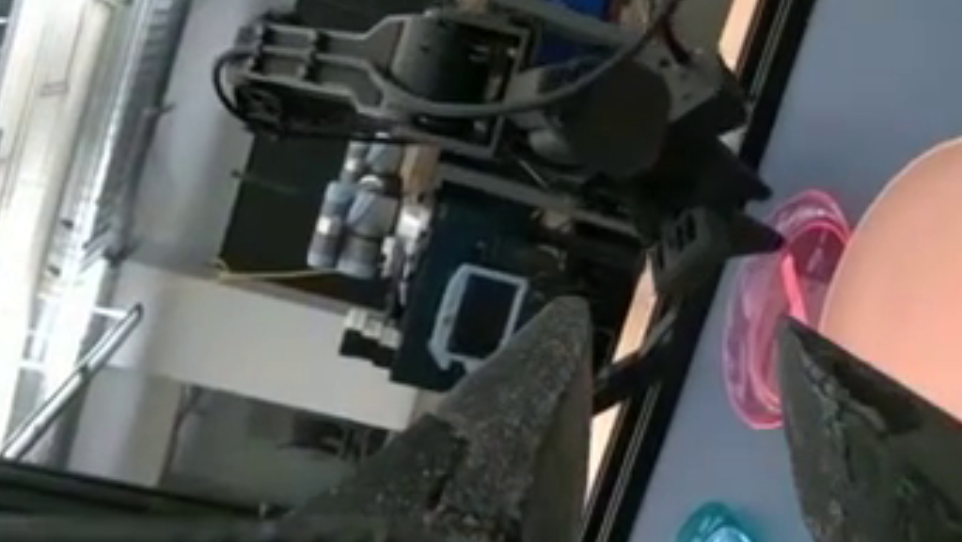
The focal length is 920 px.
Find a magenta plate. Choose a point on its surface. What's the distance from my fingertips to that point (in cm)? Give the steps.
Where the fingertips would meet: pixel (672, 332), depth ≈ 10.9 cm
Magenta plate: pixel (782, 280), depth ≈ 63.3 cm
Ahead = object depth - fingertip depth = 63.3 - 10.9 = 52.4 cm
Right of the fingertips ≈ 12.7 cm
Down from the fingertips ≈ 5.4 cm
Distance = sqrt(ahead^2 + right^2 + down^2) = sqrt(52.4^2 + 12.7^2 + 5.4^2) = 54.2 cm
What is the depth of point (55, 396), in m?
3.84
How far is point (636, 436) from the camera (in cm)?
77.0
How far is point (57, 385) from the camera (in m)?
3.85
